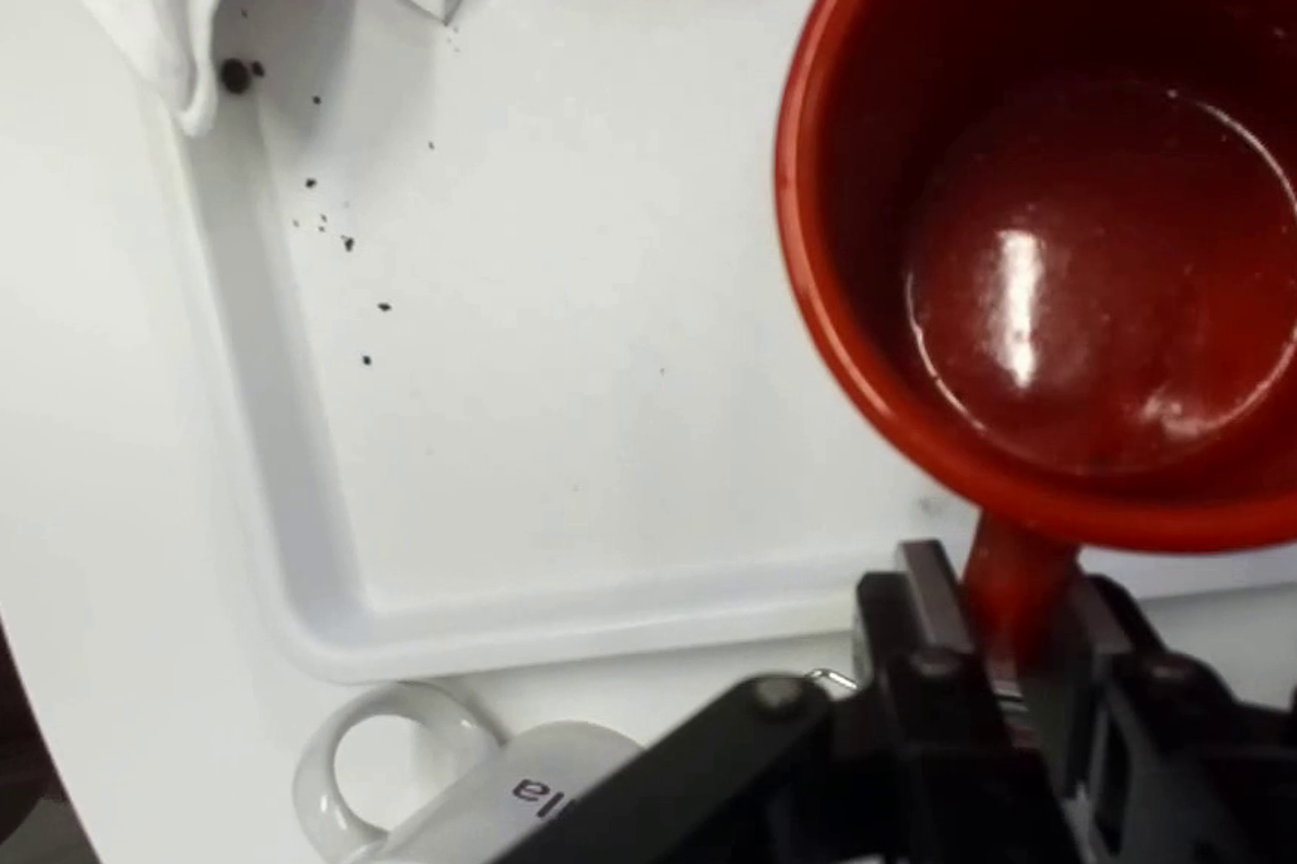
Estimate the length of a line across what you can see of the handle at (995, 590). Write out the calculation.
Actual span ~ 1.3 cm
Edges: (964, 578), (1050, 613)
Span in pixels = sqrt((1050 - 964)**2 + (613 - 578)**2) = 93 px
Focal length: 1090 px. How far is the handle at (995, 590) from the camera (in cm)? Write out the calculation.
Depth = focal length * actual span / span in pixels = 1090 * 1.3 / 93 = 15.2 cm
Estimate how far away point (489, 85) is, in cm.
32.9
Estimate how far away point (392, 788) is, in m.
0.39
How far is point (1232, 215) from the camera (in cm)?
16.7
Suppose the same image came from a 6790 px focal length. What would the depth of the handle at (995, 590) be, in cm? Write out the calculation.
Depth = focal length * actual span / span in pixels = 6790 * 1.3 / 93 = 94.9 cm
